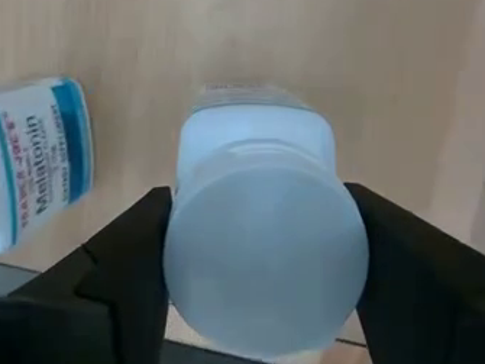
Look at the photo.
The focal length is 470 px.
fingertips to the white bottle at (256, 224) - 2.9 cm
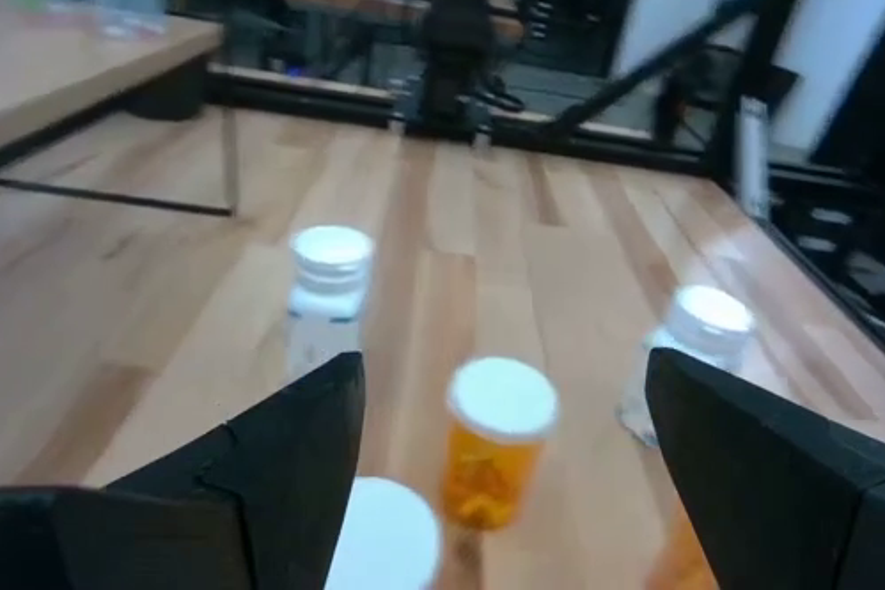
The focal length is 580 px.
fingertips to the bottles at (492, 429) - 11.6 cm
